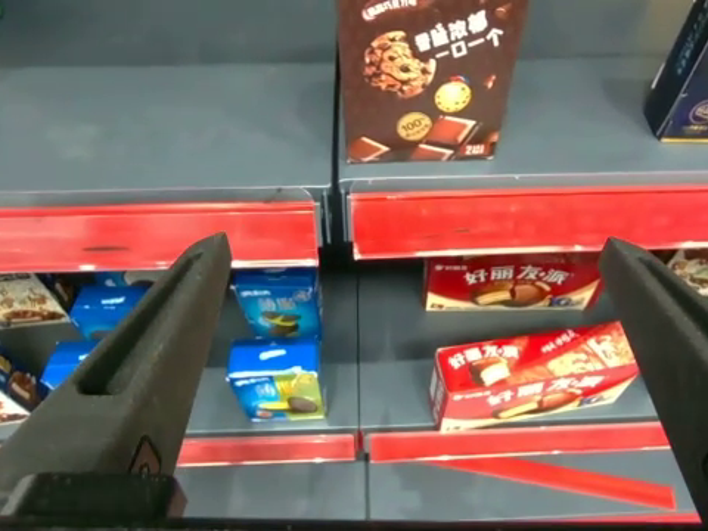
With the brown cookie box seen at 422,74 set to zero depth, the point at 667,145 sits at two inches.
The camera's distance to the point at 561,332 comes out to twenty-two inches.
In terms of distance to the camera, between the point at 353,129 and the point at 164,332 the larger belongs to the point at 353,129.
